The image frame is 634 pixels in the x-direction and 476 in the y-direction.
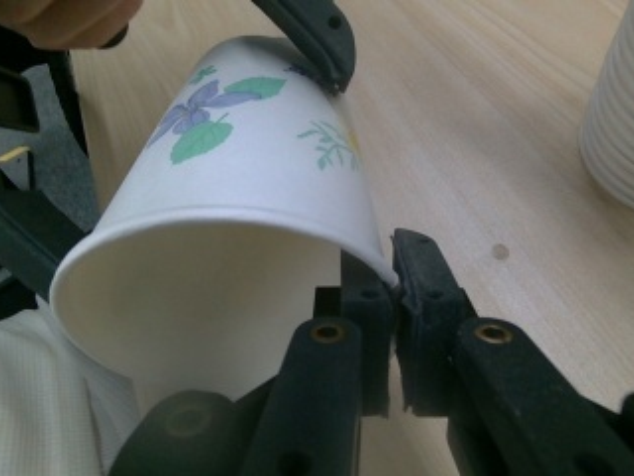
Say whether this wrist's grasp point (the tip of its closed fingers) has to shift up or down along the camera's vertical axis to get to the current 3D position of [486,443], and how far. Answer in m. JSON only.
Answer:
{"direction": "down", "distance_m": 0.024}

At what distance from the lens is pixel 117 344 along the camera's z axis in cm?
9.0

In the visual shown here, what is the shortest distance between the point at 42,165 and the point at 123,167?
1411mm

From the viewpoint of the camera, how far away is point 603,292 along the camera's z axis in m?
0.141

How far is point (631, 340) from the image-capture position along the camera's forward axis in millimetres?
132

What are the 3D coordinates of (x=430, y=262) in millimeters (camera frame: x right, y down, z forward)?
(23, 5, 86)

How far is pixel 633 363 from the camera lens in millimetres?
129

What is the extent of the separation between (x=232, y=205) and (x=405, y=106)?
0.520 feet

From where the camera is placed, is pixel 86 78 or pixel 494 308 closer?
pixel 494 308

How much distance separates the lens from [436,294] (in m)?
0.076

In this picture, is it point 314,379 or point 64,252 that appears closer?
point 314,379

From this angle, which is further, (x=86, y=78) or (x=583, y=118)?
(x=86, y=78)

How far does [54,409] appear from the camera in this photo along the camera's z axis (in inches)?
7.76

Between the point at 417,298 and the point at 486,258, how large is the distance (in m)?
0.094

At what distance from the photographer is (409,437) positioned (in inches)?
5.49

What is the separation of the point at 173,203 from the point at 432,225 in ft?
0.408

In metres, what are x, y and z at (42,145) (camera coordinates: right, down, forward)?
(-0.890, -0.300, 1.455)

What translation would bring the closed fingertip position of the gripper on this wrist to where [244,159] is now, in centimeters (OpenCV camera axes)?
(-2.8, -1.9, -4.0)

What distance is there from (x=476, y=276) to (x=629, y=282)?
0.050m

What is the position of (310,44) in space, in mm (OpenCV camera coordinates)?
(-2, -47, 106)

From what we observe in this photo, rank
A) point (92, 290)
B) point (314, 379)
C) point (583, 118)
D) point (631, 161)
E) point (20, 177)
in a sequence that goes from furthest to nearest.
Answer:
point (20, 177) > point (583, 118) > point (631, 161) > point (92, 290) > point (314, 379)

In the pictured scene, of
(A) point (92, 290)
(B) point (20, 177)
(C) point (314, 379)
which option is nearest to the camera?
(C) point (314, 379)

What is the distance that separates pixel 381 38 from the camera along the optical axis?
0.744ft

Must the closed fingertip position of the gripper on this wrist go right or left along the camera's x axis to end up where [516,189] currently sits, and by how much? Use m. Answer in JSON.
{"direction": "right", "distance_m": 0.063}

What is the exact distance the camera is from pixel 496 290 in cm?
15.2

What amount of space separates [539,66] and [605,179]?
6.8 cm

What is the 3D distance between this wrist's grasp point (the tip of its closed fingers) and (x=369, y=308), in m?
0.039
